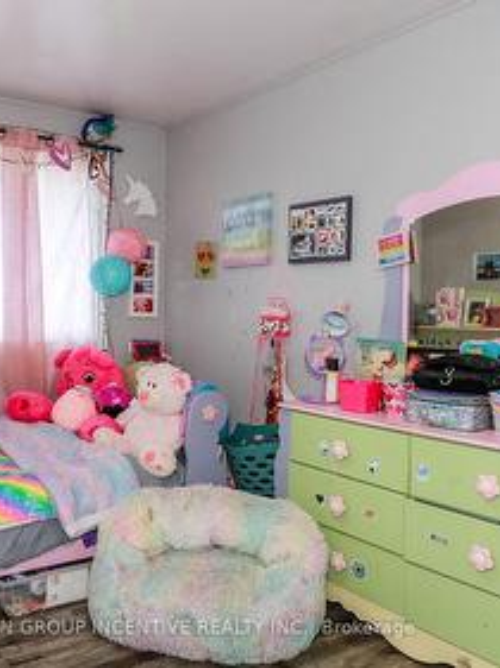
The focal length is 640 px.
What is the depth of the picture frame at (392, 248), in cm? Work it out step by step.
Opposite edges: (394, 231), (394, 266)
True size ≈ 15.3 cm
Size in the image = 266 − 231 = 35 px
Distance from the camera = focal length × true size ÷ size in the image = 640 × 15.3 ÷ 35 = 279.8 cm
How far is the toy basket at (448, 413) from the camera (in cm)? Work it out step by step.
Opposite edges: (406, 408), (490, 416)
True size ≈ 29.4 cm
Size in the image = √((490 − 406)² + (416 − 408)²) = 84 px
Distance from the camera = focal length × true size ÷ size in the image = 640 × 29.4 ÷ 84 = 224.0 cm
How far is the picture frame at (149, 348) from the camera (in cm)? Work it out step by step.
Opposite edges: (130, 350), (166, 350)
True size ≈ 24.0 cm
Size in the image = 166 − 130 = 36 px
Distance from the camera = focal length × true size ÷ size in the image = 640 × 24.0 ÷ 36 = 426.7 cm
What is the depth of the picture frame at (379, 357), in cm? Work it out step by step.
Opposite edges: (358, 359), (406, 359)
True size ≈ 20.5 cm
Size in the image = 406 − 358 = 48 px
Distance from the camera = focal length × true size ÷ size in the image = 640 × 20.5 ÷ 48 = 273.3 cm
